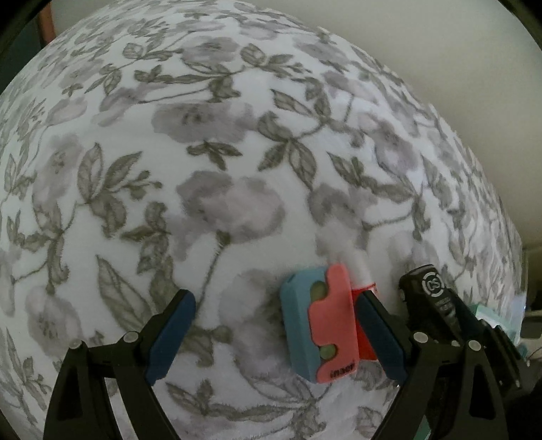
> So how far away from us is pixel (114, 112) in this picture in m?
About 0.129m.
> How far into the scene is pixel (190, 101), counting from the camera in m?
About 0.148m.
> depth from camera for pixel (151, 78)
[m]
About 0.149m.
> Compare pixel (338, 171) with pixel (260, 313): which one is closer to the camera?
Pixel (260, 313).
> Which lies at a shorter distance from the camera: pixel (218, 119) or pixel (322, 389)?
Pixel (322, 389).
